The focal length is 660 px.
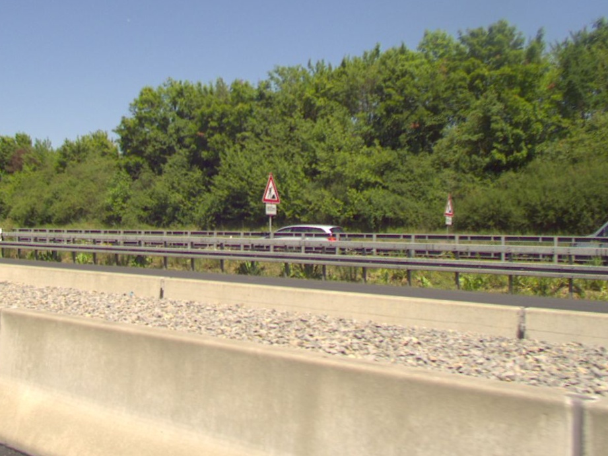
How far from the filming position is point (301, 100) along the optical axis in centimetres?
5194

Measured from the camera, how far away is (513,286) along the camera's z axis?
18.1 metres

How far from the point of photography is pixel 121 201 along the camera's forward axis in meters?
56.2

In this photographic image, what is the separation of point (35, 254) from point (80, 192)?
3330cm

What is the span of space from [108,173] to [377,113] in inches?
1187

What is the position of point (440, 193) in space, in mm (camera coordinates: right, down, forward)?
(7952, -2074, 41798)

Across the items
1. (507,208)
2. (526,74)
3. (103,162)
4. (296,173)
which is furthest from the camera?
(103,162)

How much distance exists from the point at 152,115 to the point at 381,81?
72.5 ft

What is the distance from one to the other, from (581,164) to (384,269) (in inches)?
878

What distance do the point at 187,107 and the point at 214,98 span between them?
2738 millimetres

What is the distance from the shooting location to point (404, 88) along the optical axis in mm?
45528

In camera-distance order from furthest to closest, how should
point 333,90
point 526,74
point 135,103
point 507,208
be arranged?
1. point 135,103
2. point 333,90
3. point 526,74
4. point 507,208

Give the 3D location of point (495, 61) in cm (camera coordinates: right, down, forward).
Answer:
(1240, -1080, 4672)

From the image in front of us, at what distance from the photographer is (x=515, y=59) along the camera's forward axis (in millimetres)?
42176

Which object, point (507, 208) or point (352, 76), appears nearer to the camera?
point (507, 208)

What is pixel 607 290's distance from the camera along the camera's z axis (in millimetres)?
18943

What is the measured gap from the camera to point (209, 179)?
53.7 meters

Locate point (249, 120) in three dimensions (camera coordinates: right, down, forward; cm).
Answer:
(-440, -829, 5217)

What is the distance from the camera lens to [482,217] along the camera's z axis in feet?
129

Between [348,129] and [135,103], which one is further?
[135,103]

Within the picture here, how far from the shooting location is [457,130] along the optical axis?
44.2 m

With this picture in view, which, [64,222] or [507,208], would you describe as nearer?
[507,208]

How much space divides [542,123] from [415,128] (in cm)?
701
